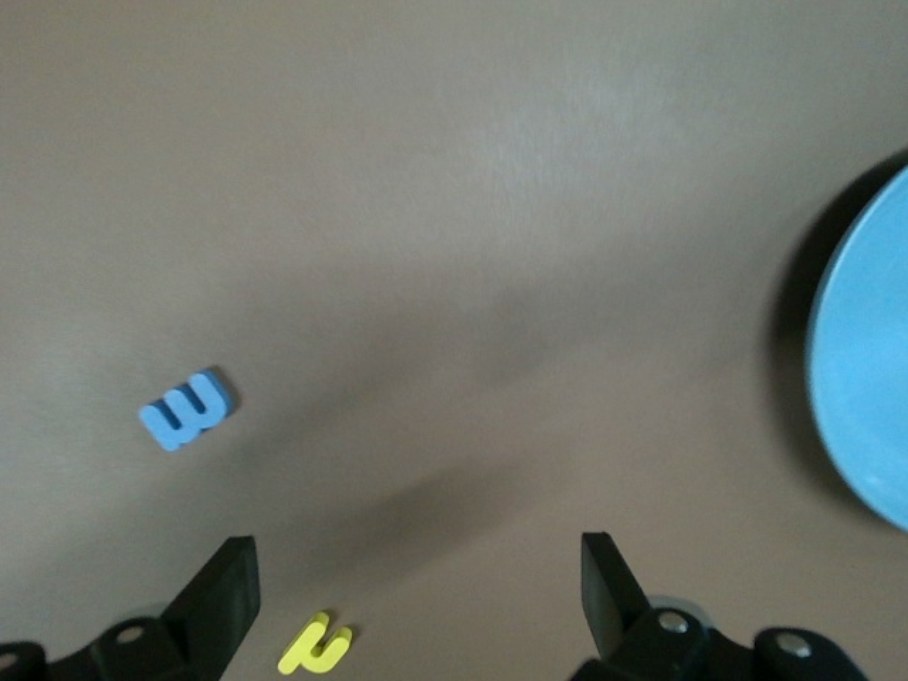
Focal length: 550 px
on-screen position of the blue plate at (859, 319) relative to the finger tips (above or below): Above.
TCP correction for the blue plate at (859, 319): 19.9 centimeters right / 6.0 centimeters up.
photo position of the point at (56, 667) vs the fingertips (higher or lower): Lower.
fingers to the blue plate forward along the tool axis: 9.5 centimeters.
